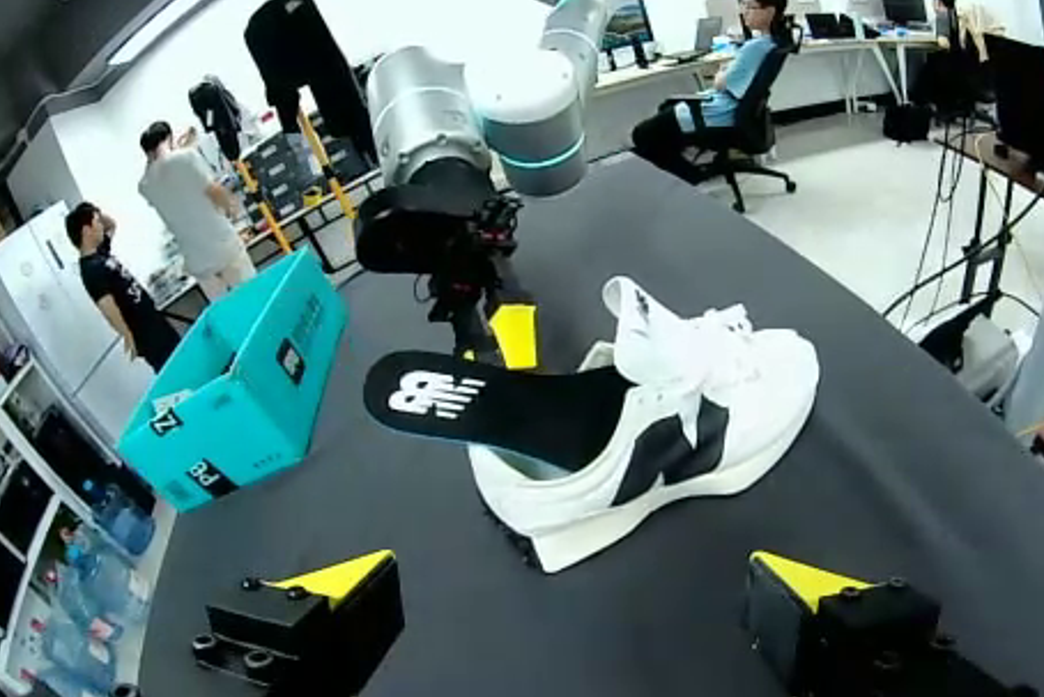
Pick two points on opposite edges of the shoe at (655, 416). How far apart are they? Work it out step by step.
Actual span ≈ 24.3 cm
Endpoints: (537, 558), (743, 313)
Apparent span = sqrt((743 - 537)^2 + (558 - 313)^2) = 320 px
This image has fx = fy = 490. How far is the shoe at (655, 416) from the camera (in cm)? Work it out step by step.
Depth = focal length * actual span / apparent span = 490 * 24.3 / 320 = 37.2 cm
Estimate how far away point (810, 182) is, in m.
2.395
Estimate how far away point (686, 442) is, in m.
0.331
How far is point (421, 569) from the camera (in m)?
0.383
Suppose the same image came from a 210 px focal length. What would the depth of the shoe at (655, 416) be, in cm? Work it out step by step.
Depth = focal length * actual span / apparent span = 210 * 24.3 / 320 = 15.9 cm
